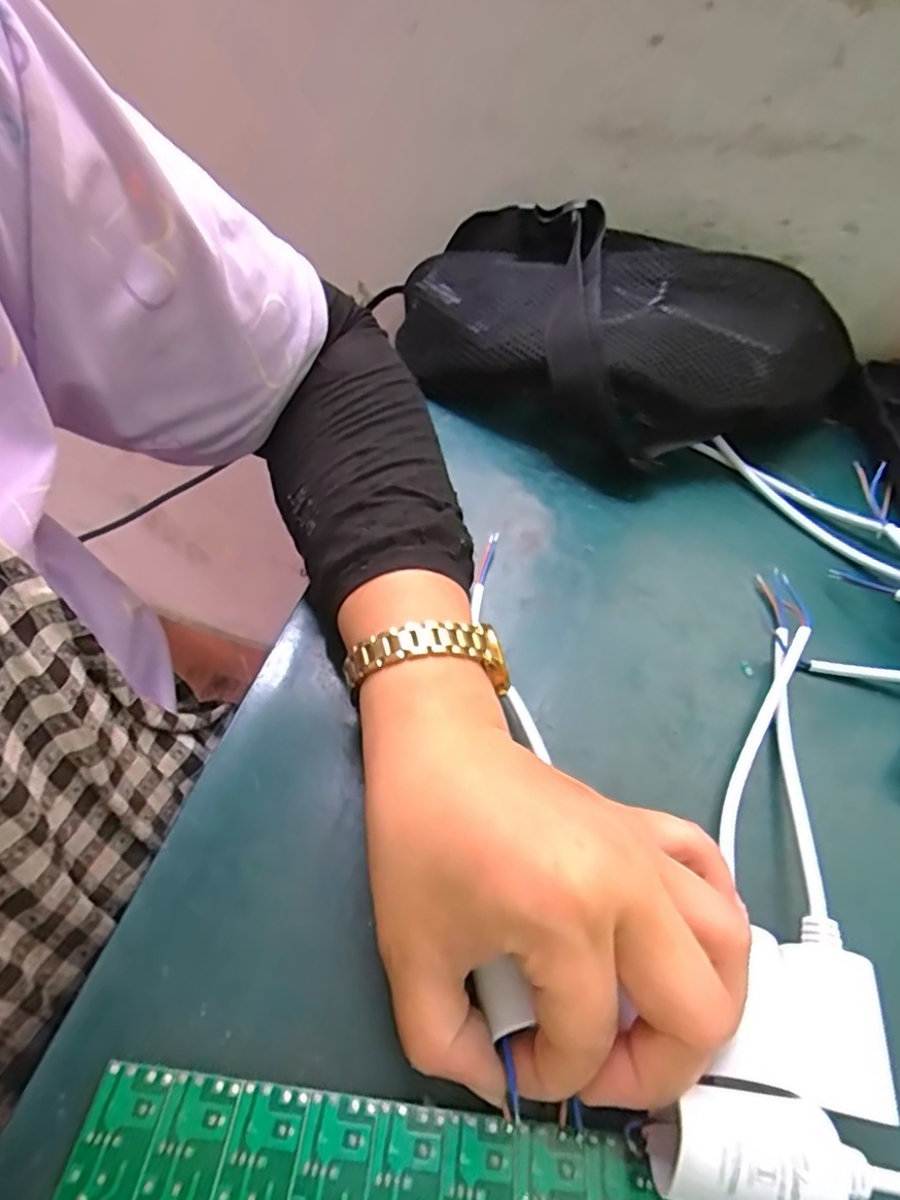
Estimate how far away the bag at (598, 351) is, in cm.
37.9
